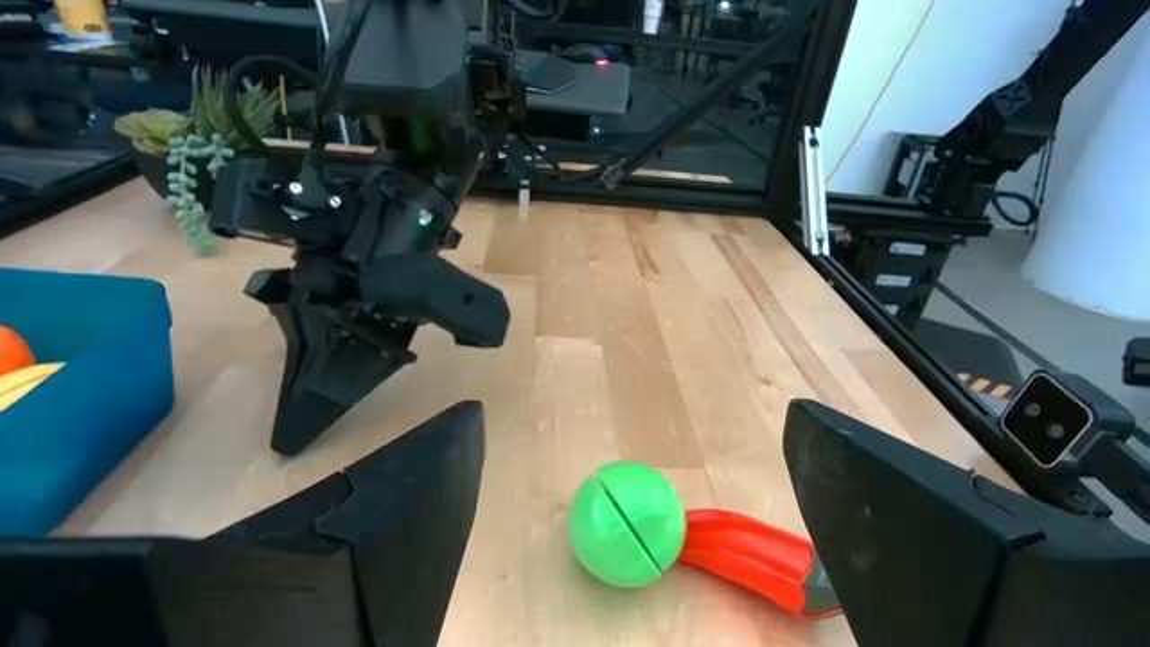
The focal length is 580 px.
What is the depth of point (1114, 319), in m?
2.572
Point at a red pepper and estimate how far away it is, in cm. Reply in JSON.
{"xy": [757, 558], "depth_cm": 23.5}
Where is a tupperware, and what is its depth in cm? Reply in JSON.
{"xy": [81, 389], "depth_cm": 24.1}
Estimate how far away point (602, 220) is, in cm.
64.2
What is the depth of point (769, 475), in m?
0.315
